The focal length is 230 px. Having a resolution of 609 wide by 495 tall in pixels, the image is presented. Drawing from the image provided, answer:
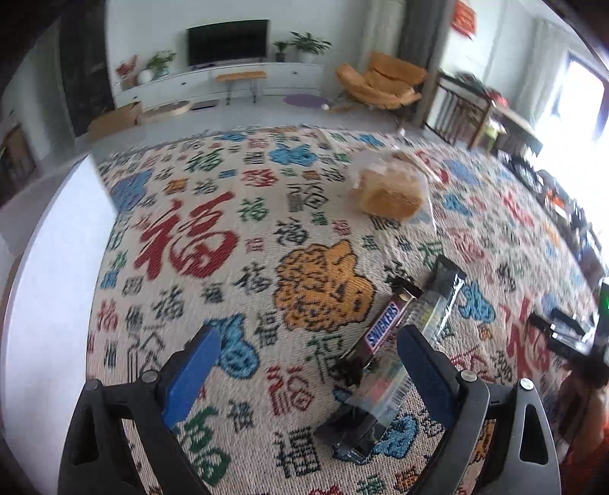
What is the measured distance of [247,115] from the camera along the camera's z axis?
165.1 cm

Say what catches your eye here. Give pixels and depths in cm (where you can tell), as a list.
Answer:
- chocolate bar [385,328]: 17.1 cm
- clear packet [385,385]

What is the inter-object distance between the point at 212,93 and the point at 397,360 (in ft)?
8.792

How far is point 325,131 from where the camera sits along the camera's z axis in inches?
15.83

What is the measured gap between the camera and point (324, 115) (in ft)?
5.748

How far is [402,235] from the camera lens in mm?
259

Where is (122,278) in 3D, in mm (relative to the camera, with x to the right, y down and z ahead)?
(-191, 17, 187)

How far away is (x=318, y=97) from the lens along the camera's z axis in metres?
2.078

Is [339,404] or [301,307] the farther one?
[301,307]

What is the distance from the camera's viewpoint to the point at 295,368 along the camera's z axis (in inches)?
6.51

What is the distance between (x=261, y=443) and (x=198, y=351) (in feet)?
0.335

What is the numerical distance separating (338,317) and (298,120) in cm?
186.8

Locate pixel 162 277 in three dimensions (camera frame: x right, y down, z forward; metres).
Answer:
(-0.139, 0.014, 0.195)

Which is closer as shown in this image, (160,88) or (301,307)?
(301,307)

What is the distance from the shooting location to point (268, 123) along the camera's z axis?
156.3 centimetres

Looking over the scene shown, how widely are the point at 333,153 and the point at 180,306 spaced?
0.316m

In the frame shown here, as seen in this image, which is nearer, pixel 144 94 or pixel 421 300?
pixel 421 300

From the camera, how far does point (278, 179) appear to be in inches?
11.65
